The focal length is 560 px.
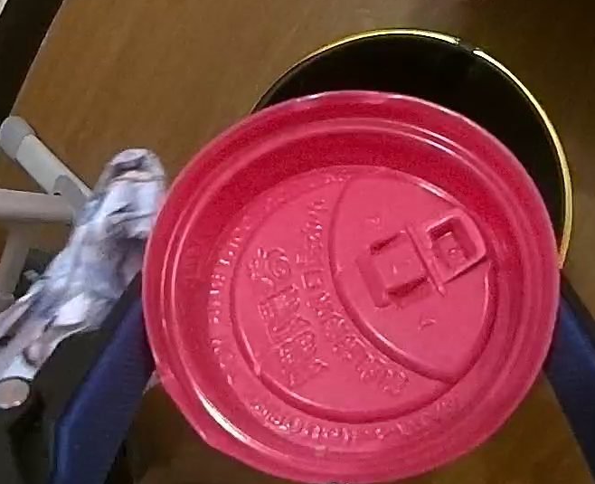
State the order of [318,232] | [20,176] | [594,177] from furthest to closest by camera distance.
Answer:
[20,176]
[594,177]
[318,232]

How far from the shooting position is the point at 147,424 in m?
0.78

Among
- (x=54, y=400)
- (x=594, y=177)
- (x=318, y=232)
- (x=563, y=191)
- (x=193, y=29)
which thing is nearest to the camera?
(x=54, y=400)

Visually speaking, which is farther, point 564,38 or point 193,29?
point 193,29

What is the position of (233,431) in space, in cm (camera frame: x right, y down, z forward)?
(-1.1, 3.2, 9.0)

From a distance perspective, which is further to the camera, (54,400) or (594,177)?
(594,177)

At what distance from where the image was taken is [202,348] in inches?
3.81

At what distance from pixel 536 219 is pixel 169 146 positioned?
0.69 metres

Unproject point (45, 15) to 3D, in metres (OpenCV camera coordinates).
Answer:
(-0.445, -0.368, 0.833)

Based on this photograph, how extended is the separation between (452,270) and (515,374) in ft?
0.07

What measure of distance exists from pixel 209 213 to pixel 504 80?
0.29 m

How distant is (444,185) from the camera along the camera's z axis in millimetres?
100

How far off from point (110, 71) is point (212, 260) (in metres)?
0.77

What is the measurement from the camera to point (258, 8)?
0.68 meters

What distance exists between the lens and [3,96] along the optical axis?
2.818 feet

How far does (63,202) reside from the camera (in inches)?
28.55

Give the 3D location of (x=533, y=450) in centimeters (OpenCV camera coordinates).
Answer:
(25.2, 24.1, 54.9)

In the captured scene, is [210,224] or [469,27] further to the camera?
[469,27]

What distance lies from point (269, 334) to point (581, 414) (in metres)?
0.06

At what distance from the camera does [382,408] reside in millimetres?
90

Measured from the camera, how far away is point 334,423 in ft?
0.30

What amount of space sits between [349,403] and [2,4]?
0.93m

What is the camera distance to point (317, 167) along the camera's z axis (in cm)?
10.9
